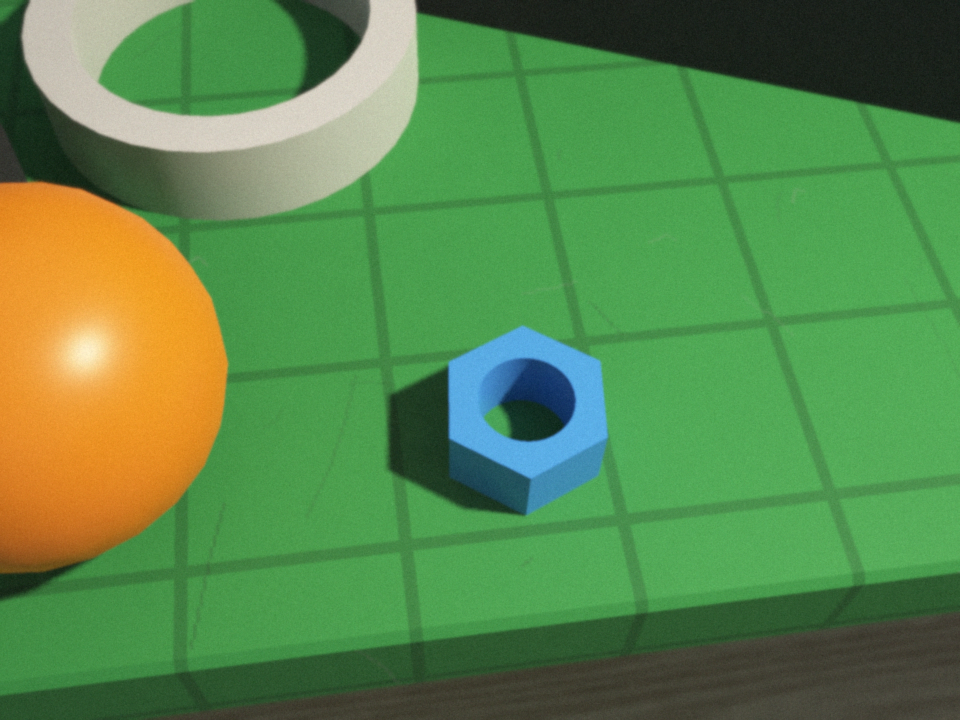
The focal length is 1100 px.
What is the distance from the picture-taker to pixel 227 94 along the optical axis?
0.299m

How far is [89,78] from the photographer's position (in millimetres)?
267

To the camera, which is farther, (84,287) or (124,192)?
(124,192)

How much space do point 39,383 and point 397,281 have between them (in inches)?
4.15

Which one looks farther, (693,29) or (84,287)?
(693,29)

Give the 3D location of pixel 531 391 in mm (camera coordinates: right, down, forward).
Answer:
(11, 7, 244)

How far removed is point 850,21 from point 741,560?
0.146 m

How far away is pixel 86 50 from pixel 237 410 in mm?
116

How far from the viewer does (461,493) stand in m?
0.234

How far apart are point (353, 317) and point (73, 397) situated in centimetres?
9.0

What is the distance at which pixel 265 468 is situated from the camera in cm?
23.6

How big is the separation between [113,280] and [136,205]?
0.096 metres

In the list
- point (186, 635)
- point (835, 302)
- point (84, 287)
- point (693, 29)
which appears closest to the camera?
point (84, 287)

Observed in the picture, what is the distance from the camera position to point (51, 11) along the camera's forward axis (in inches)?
11.02

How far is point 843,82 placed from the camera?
0.299 m

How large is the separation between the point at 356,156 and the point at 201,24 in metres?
0.076

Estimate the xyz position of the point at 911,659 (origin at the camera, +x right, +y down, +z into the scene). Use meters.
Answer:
(0.420, 0.292, 1.069)

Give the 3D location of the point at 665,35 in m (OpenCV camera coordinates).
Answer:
(0.051, -0.089, 0.302)

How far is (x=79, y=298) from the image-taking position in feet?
0.596

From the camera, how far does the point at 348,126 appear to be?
0.266 metres

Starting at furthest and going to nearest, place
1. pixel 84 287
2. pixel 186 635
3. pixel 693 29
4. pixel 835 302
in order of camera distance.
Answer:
1. pixel 693 29
2. pixel 835 302
3. pixel 186 635
4. pixel 84 287

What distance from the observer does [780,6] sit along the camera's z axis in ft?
0.935
